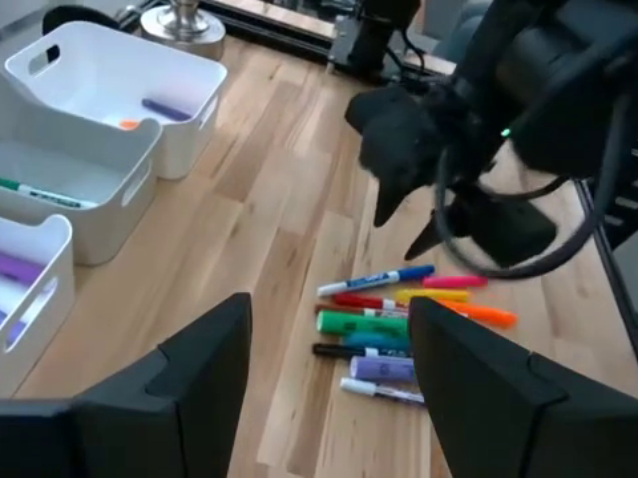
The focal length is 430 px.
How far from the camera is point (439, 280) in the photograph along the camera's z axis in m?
0.462

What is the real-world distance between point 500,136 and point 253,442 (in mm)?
279

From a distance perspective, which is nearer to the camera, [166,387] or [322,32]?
[166,387]

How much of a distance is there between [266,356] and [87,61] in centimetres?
42.3

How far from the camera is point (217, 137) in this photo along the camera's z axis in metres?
0.541

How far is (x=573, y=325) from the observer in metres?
0.477

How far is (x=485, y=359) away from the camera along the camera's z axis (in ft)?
0.243

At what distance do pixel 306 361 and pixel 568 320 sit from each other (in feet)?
1.003

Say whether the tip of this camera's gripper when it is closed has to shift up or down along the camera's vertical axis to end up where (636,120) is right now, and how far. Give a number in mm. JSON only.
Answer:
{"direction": "up", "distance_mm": 77}

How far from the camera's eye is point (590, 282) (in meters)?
0.534

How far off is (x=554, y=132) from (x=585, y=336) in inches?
13.50

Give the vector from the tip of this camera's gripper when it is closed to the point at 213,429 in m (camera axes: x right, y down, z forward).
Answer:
(-0.023, 0.012, -0.039)

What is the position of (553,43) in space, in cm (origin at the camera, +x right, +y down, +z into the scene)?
(11.9, -10.0, 22.4)

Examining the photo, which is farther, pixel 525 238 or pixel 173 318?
pixel 173 318

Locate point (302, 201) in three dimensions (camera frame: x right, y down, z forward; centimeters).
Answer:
(-2.0, -4.4, 50.1)

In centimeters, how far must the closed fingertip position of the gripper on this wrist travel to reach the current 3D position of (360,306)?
31.1

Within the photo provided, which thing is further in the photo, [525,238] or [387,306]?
[387,306]

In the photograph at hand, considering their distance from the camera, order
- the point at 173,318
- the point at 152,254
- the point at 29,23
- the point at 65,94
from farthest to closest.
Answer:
the point at 29,23, the point at 65,94, the point at 152,254, the point at 173,318

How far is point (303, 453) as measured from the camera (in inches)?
12.54

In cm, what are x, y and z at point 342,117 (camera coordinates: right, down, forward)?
(3.4, -18.1, 64.6)

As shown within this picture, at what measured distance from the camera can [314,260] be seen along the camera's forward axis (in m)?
0.446

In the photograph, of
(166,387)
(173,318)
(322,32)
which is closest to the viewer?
(166,387)

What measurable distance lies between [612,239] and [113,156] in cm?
88.6

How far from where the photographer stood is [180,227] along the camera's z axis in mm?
430

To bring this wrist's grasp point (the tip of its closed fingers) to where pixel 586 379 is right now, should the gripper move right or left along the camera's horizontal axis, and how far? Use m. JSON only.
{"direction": "right", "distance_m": 0.037}

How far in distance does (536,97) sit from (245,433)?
11.32 inches

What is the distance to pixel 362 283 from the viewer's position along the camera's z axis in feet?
1.414
